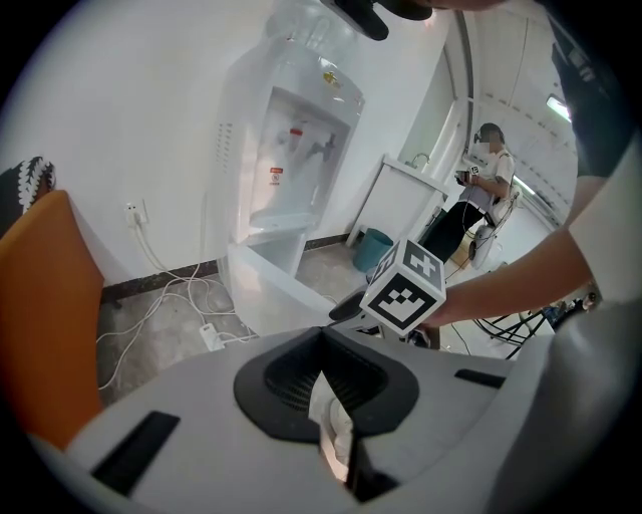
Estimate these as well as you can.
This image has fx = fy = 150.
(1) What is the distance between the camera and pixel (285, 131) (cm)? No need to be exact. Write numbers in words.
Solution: Twenty-seven centimetres
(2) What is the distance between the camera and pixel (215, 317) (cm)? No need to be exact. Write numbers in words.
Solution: Fifty-five centimetres
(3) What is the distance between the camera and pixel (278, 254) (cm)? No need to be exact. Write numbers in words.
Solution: Sixty-nine centimetres
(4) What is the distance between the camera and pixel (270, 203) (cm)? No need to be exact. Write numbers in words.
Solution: Thirty-seven centimetres
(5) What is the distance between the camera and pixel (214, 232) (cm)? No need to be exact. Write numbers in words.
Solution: Fifty-six centimetres
